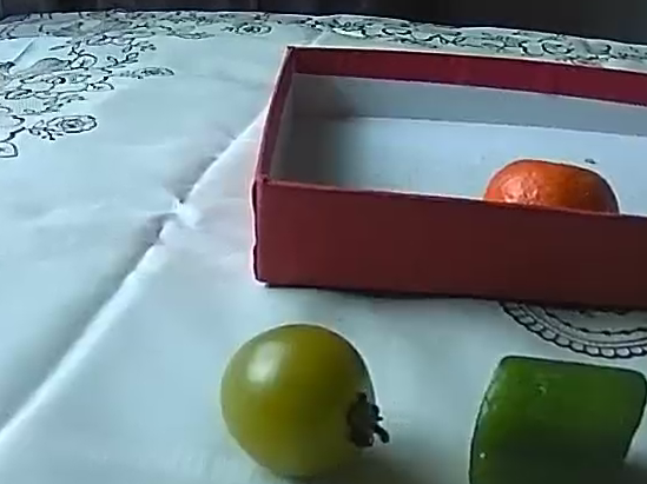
Toward which side of the image, left or right, must the orange at pixel (x=541, y=184) move to be horizontally centred?
A) left B) right
A
To end up at the orange at pixel (x=541, y=184), should the green tomato at pixel (x=292, y=396) be nudged left or right?
A) right B) left
A
To get to the orange at pixel (x=541, y=184), what vertical direction in the photo does the green tomato at pixel (x=292, y=396) need to move in?
A) up B) down
A
Does the green tomato at pixel (x=292, y=396) stay within the width that fits between gripper fingers opened to 20 mm?
A) Yes B) No
B
